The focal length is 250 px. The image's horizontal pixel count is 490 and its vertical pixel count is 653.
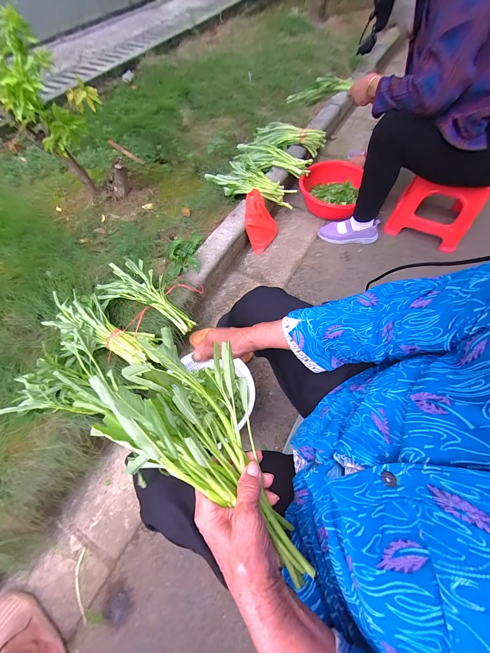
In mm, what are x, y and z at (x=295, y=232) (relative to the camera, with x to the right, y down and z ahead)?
(250, -464, 1232)

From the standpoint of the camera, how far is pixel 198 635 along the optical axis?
560 mm

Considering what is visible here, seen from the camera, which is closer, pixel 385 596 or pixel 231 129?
pixel 385 596

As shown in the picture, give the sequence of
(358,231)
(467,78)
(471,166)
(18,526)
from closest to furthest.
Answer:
1. (18,526)
2. (467,78)
3. (471,166)
4. (358,231)

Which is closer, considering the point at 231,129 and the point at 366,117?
the point at 231,129

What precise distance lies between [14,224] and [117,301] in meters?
0.665

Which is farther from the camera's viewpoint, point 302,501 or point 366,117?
point 366,117

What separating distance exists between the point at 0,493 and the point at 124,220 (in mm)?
1093

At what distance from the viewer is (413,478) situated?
0.186 m

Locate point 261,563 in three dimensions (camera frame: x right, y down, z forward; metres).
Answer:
(0.015, 0.209, 0.221)

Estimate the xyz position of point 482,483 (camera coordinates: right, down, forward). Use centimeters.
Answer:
(14.0, 9.3, 14.8)

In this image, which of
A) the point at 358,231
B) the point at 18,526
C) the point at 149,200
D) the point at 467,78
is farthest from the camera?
the point at 149,200

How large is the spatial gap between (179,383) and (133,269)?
665 mm

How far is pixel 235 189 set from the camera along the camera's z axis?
1233mm

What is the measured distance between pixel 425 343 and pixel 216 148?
1.660 meters

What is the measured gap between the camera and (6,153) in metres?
1.411

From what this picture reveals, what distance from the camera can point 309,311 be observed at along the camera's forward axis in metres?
0.383

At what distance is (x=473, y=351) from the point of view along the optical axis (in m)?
0.205

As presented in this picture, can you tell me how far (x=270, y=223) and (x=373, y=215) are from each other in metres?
0.431

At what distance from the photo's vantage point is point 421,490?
17.7 centimetres

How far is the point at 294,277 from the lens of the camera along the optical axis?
109.7cm

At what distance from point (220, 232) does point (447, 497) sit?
1061mm

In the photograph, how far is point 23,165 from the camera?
1.446 metres
